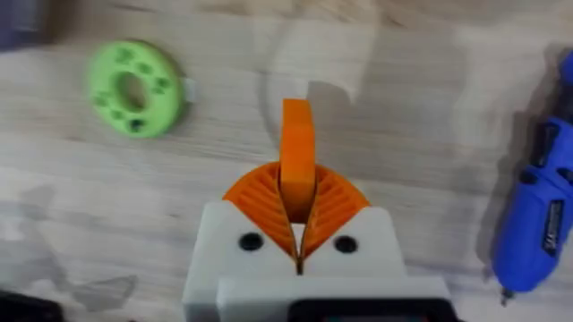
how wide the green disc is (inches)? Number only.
3.5

